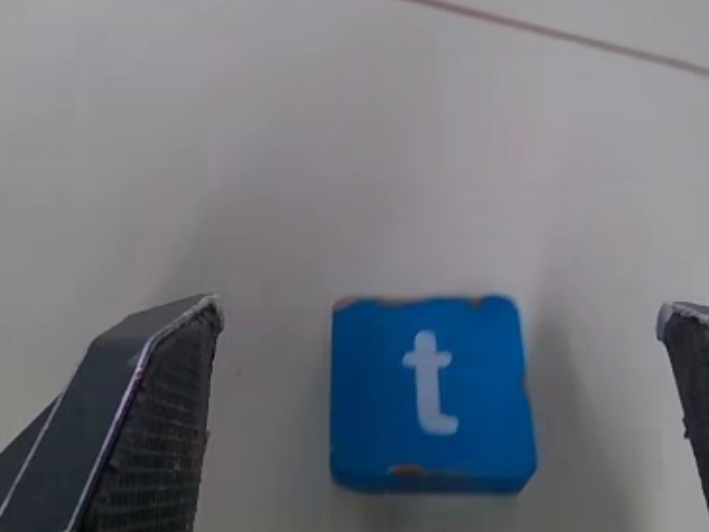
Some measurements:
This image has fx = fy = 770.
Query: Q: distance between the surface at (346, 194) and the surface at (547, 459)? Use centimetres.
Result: 6.0 cm
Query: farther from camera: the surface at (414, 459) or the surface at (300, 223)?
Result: The surface at (300, 223)
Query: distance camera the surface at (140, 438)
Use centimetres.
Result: 6.9 cm
